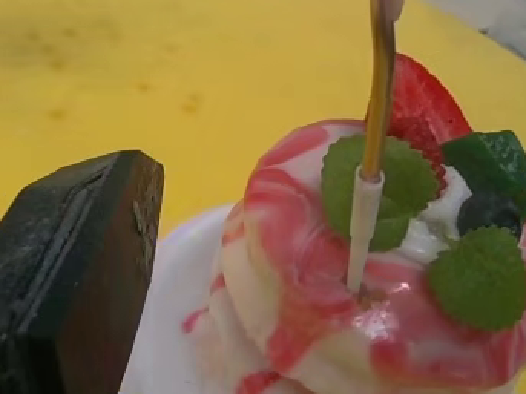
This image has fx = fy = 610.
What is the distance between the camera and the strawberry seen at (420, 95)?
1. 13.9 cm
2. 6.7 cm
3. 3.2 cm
1
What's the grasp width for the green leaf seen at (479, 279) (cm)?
1.7 cm.
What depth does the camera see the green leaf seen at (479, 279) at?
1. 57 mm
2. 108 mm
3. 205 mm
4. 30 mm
2
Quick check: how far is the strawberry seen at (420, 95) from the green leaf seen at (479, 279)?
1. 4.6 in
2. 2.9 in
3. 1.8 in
3
